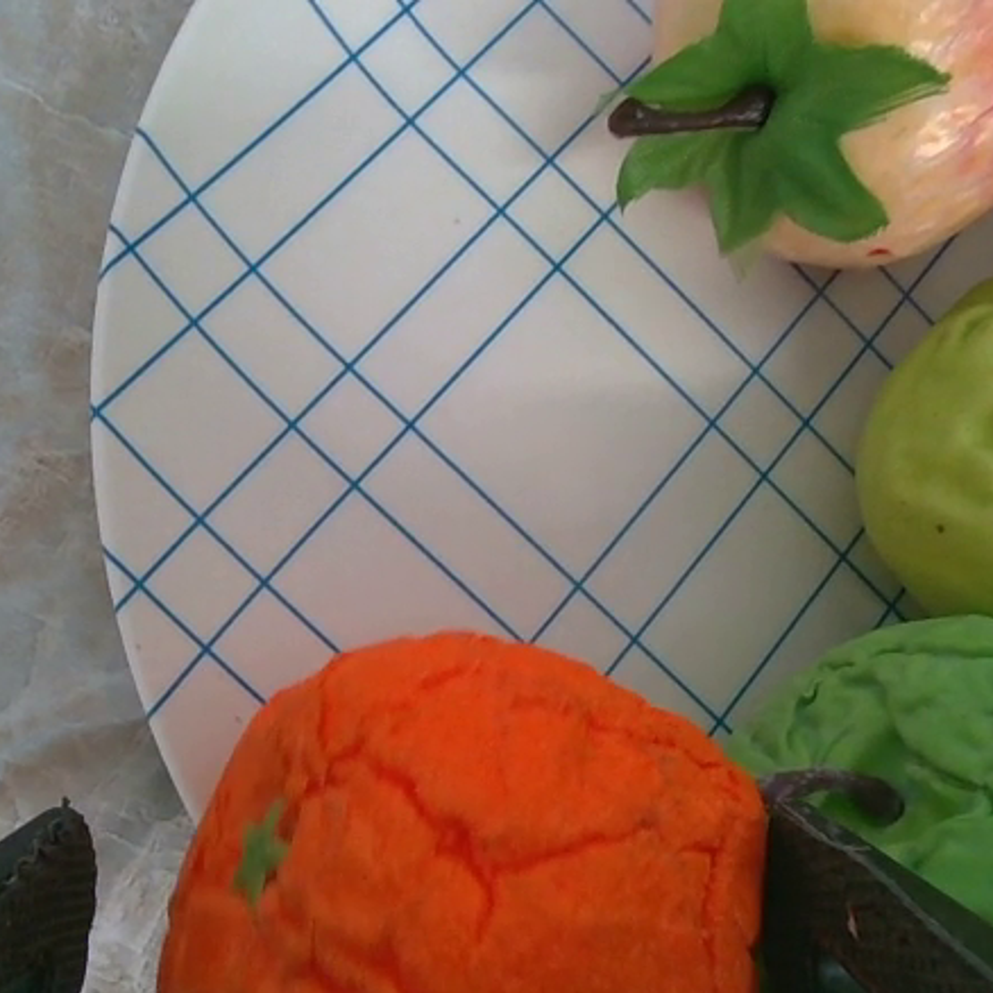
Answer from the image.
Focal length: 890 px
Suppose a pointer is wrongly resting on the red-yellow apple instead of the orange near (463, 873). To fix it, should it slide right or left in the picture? Left.
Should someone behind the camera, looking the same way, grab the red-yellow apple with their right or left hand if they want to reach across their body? Left.
